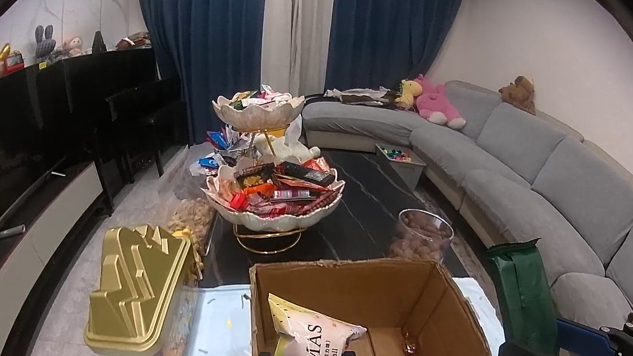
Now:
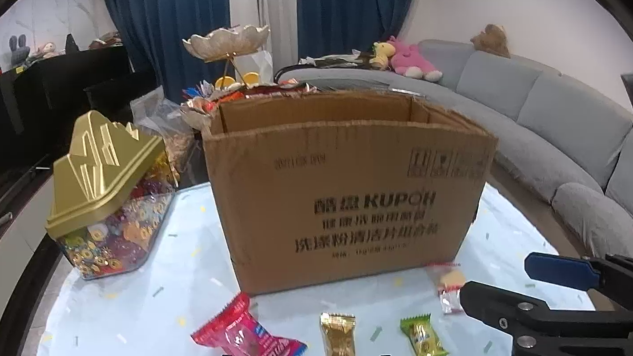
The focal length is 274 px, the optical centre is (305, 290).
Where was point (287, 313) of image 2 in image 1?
out of view
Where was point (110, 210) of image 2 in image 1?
[154, 351]
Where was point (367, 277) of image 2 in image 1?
out of view
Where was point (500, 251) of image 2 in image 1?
out of view
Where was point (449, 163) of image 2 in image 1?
out of view
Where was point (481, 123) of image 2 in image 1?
[497, 196]
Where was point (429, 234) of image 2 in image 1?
out of view
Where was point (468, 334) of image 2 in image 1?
out of view
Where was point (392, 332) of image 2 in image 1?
out of view
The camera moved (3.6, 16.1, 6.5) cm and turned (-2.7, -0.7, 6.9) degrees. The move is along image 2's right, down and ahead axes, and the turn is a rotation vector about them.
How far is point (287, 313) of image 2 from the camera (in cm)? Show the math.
Match in image 1: out of view, so can't triangulate
Depth ≈ 23.9 cm
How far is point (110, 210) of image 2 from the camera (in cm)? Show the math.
Match in image 1: (154, 351)
Lens distortion: too large to triangulate
Depth ≈ 22.0 cm
